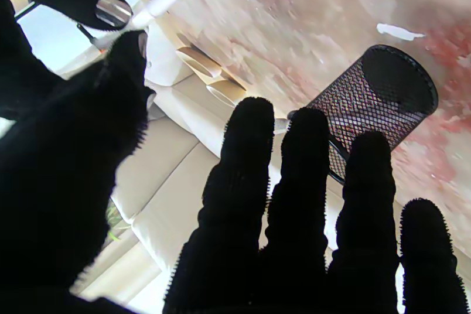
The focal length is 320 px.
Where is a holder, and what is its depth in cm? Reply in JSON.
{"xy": [374, 99], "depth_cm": 27.7}
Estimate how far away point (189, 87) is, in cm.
85.1
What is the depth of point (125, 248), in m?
0.62
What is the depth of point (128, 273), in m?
0.58
